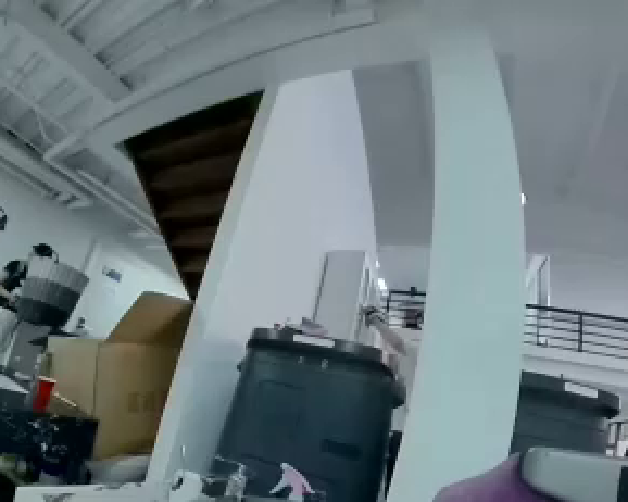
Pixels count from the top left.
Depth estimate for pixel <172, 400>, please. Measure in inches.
Somewhere near 41.8in.
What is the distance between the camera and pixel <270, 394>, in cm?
Approximately 98.5cm.
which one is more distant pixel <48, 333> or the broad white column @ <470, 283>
I'd go with pixel <48, 333>.
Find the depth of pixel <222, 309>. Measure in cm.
127.0cm from the camera.
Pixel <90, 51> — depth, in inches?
73.3in.
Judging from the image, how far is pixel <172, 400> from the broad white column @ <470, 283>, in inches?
The distance is about 41.5in.
